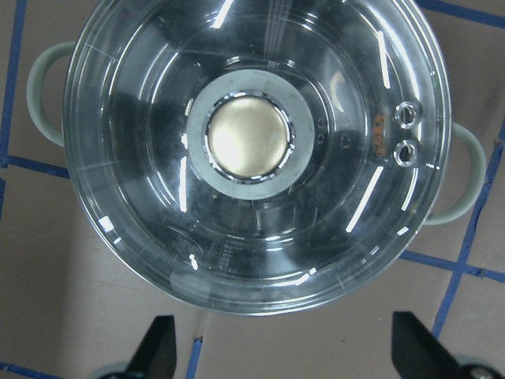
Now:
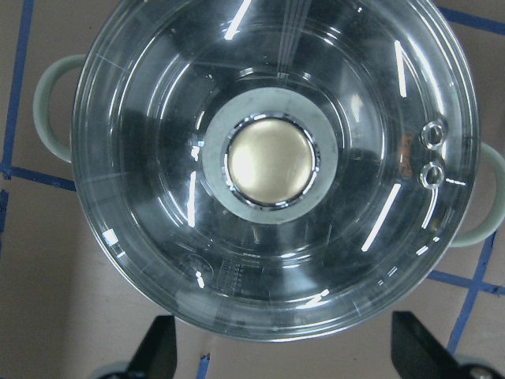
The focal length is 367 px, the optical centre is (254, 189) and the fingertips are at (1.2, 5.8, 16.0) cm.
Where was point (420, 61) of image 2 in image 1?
[395, 45]
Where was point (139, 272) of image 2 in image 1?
[135, 256]
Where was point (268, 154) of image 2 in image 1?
[246, 130]
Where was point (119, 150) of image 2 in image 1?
[110, 131]
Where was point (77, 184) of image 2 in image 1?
[70, 167]
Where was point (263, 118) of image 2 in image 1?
[242, 95]
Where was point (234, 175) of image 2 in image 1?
[214, 151]
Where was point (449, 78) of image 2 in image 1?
[423, 62]
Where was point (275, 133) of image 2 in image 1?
[252, 110]
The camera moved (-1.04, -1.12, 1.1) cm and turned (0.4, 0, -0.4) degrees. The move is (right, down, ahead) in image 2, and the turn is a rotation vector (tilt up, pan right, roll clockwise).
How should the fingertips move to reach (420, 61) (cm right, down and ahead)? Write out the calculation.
Same point in image 1: (395, 45)
Lens distortion: small
With the camera's turn undone = (395, 45) rotated by (-0.4, 0, 0.4) degrees = (396, 49)
Shift in x = 396 - 420 = -24 px
Pixels from centre = 396 - 254 = 142 px
Depth = (focal length * move right - pixels from centre * move ahead) / shift = (367 * (-1.04) - 142 * 1.1) / (-24) = (-381.68 - 156.2) / (-24) = -537.88 / (-24) = 22.4 cm
Right of the camera = (x - centre x) * depth / focal length = (420 - 254) * 22.4 / 367 = 10.1 cm
Down from the camera = (y - centre y) * depth / focal length = (61 - 189) * 22.4 / 367 = -7.8 cm
From the fingertips = (right, down, depth) - fingertips = (10.1, -7.8, 22.4) - (1.2, 5.8, 16.0) = (8.9, -13.6, 6.4) cm
Would the fingertips close on that exact spot? no
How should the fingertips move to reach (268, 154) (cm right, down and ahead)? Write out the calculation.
Same point in image 1: (246, 130)
Lens distortion: small
With the camera's turn undone = (246, 130) rotated by (-0.4, 0, 0.4) degrees = (246, 133)
Shift in x = 246 - 268 = -22 px
Pixels from centre = 246 - 254 = -8 px
Depth = (focal length * move right - pixels from centre * move ahead) / shift = (367 * (-1.04) - (-8) * 1.1) / (-22) = (-381.68 - (-8.8)) / (-22) = -372.88 / (-22) = 16.9 cm
Right of the camera = (x - centre x) * depth / focal length = (268 - 254) * 16.9 / 367 = 0.6 cm
Down from the camera = (y - centre y) * depth / focal length = (154 - 189) * 16.9 / 367 = -1.6 cm
From the fingertips = (right, down, depth) - fingertips = (0.6, -1.6, 16.9) - (1.2, 5.8, 16.0) = (-0.6, -7.4, 0.9) cm
Would the fingertips close on that exact spot? no
